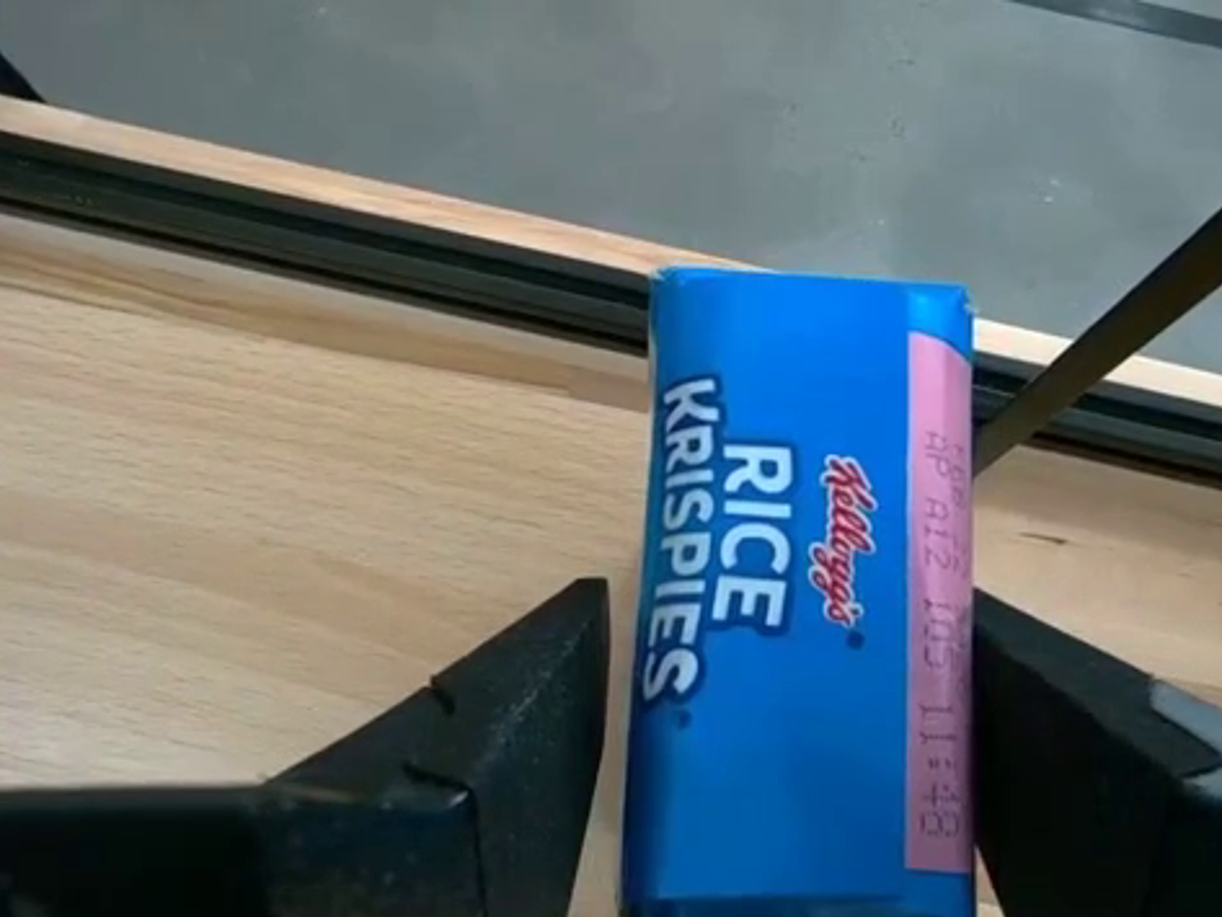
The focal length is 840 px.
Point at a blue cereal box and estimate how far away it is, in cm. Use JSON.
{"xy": [797, 814], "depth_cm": 7.8}
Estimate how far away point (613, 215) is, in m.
1.278
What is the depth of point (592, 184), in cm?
129.3
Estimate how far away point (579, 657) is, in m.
0.086
